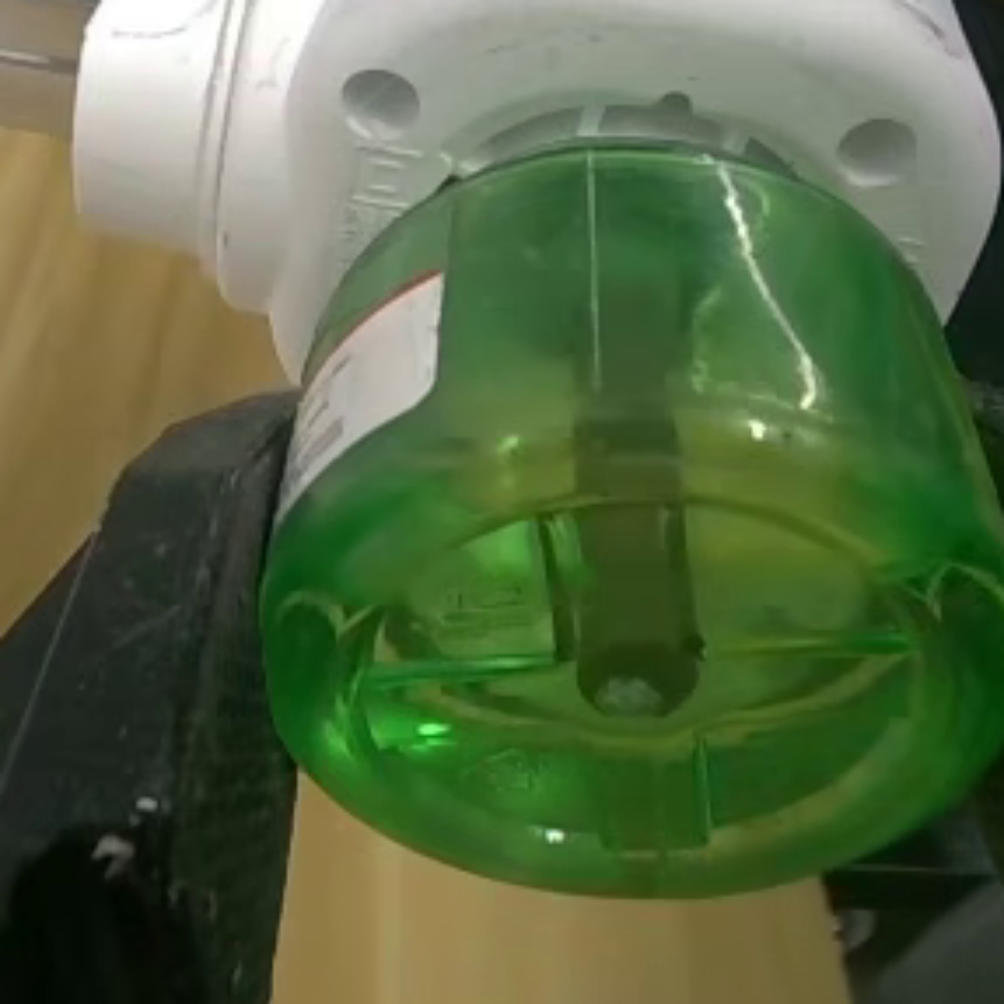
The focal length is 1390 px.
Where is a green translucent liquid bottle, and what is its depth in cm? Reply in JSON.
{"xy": [648, 596], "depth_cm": 7.0}
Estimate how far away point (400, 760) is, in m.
0.08
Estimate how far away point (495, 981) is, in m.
0.29
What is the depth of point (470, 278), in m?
0.08
